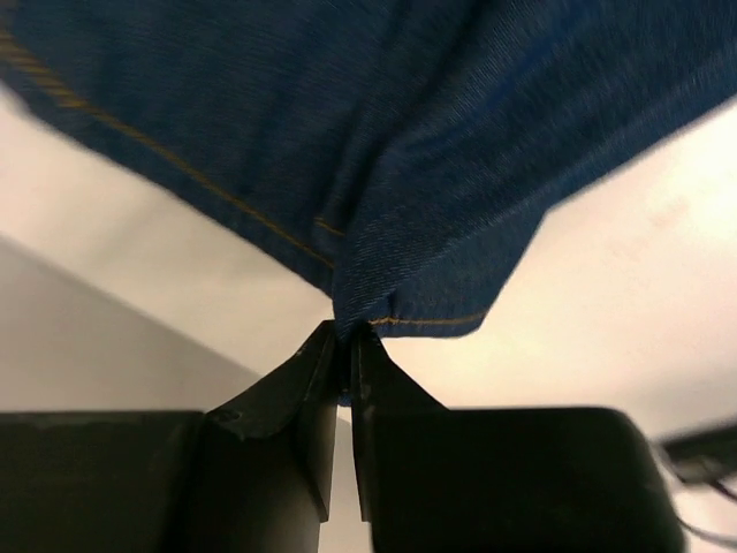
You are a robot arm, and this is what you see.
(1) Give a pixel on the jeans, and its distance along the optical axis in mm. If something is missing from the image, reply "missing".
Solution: x=380, y=138, 144mm
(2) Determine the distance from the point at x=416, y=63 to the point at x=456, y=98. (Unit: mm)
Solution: As the crow flies, the point at x=416, y=63 to the point at x=456, y=98 is 16mm.
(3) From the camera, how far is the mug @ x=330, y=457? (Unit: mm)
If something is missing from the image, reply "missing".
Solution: missing
